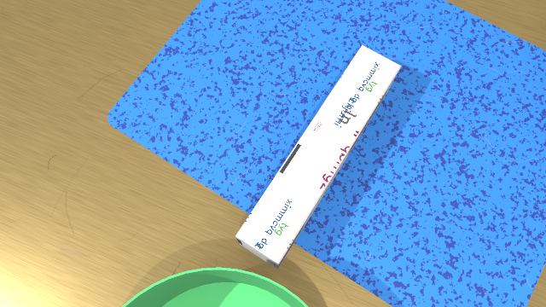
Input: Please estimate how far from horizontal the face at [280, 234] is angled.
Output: 0 deg
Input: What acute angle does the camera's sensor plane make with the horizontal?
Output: 19 deg
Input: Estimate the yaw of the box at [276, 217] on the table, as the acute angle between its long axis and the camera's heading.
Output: 32 deg
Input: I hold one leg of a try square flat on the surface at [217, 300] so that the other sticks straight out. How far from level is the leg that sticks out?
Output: 90 deg
